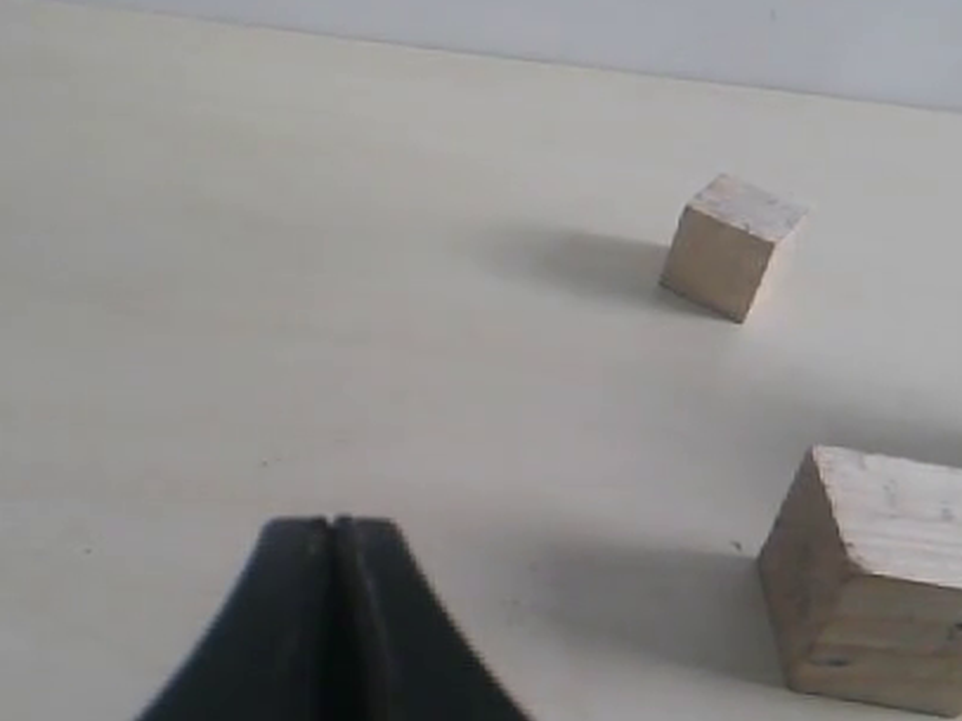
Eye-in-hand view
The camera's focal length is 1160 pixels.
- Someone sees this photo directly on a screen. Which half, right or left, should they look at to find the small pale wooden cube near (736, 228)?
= right
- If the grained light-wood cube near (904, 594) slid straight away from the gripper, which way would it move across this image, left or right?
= right
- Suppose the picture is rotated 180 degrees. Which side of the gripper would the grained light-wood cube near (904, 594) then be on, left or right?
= left
